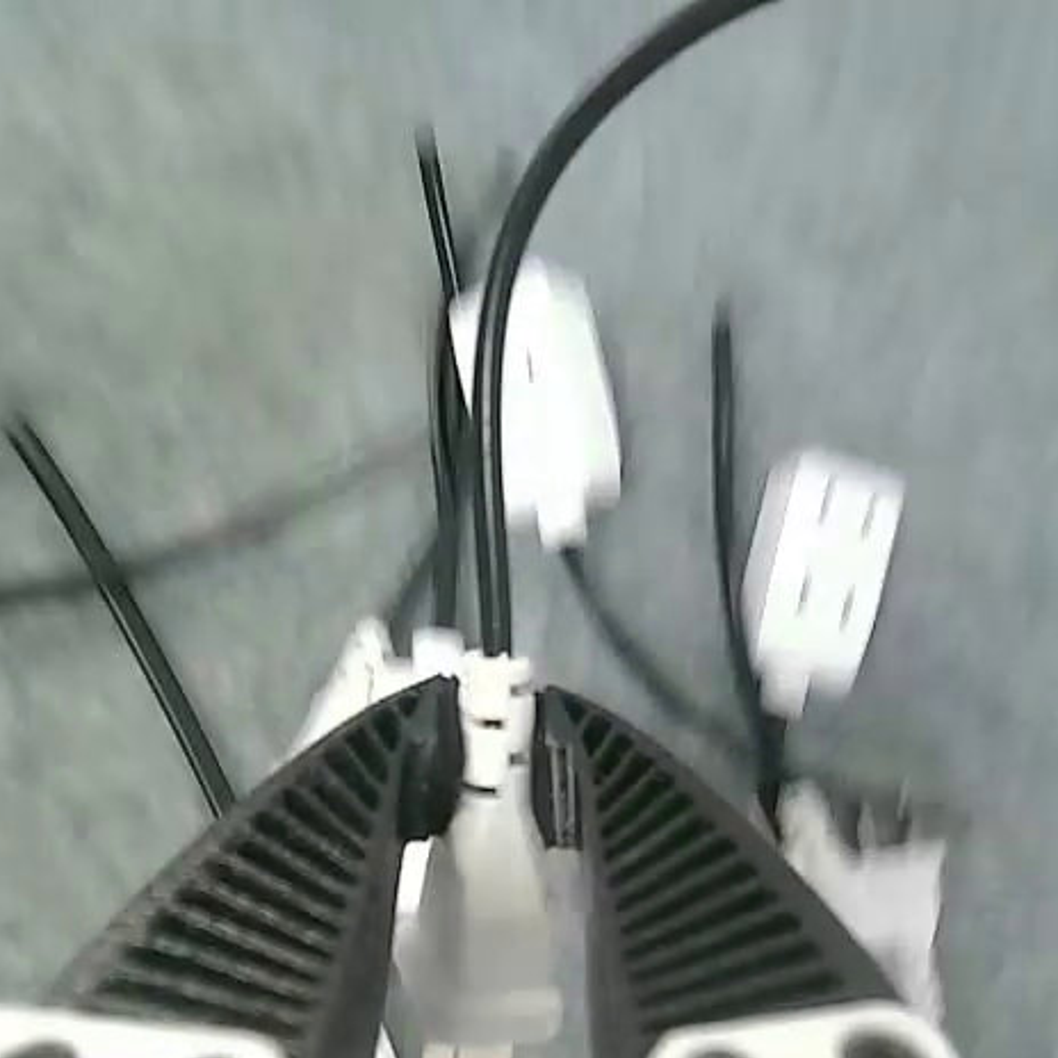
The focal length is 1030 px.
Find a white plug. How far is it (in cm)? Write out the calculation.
Position in the image: (817, 564)
Opposite edges: (745, 569), (878, 601)
Span in pixels = sqrt((878 - 745)^2 + (601 - 569)^2) = 137 px
True span: about 3.3 cm
Depth = focal length * true span / span in pixels = 1030 * 3.3 / 137 = 24.8 cm
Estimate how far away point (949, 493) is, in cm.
28.6
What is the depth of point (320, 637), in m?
0.23
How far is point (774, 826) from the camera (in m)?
0.25
